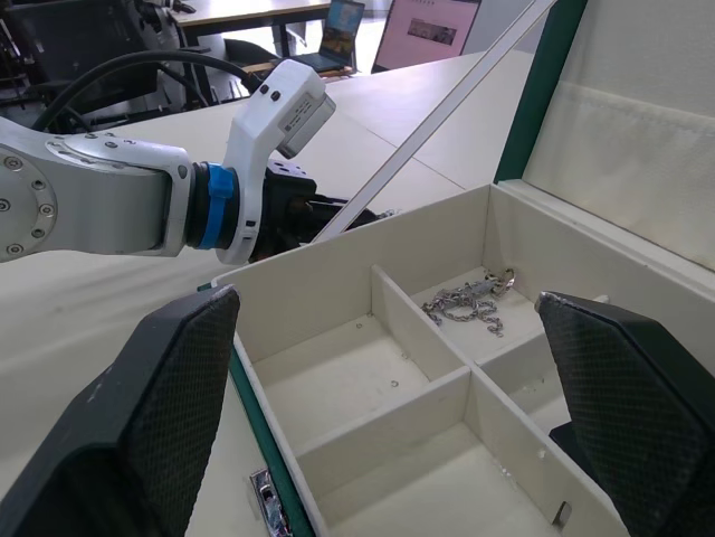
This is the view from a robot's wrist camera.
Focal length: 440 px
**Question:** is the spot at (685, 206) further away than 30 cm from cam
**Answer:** no

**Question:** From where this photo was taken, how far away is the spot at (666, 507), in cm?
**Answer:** 6.3 cm

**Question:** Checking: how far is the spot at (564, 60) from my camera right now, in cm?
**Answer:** 22.6 cm

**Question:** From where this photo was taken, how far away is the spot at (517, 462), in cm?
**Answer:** 16.5 cm

